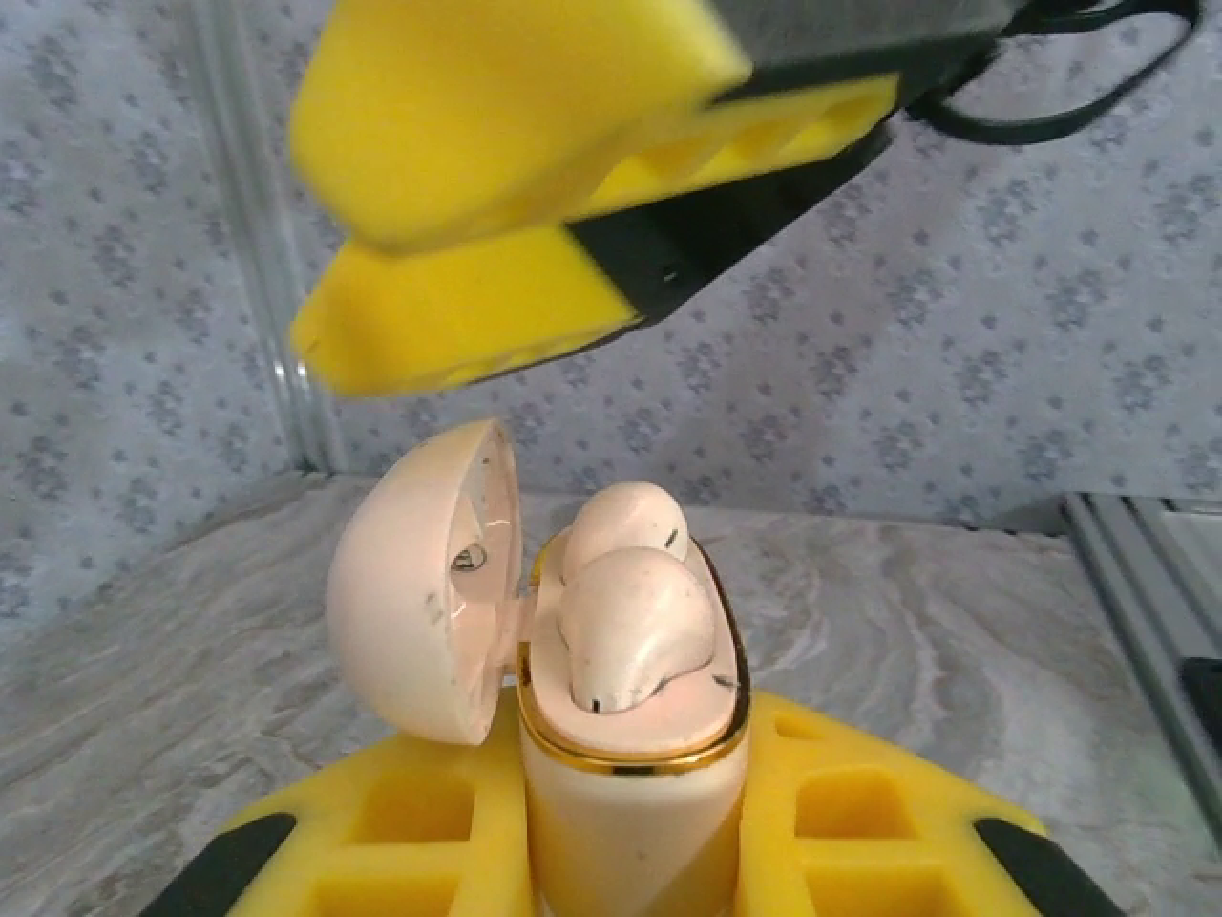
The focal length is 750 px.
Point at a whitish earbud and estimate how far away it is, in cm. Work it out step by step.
Pixel: (638, 631)
Edges: (624, 548), (650, 697)
Span in pixels = sqrt((650 - 624)**2 + (697 - 548)**2) = 151 px
True span ~ 1.4 cm
Distance from the camera = focal length * true span / span in pixels = 750 * 1.4 / 151 = 7.0 cm
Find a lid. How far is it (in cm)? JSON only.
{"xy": [426, 568], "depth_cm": 6.0}
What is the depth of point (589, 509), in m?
0.090
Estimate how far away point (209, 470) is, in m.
0.694
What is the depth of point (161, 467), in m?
0.642
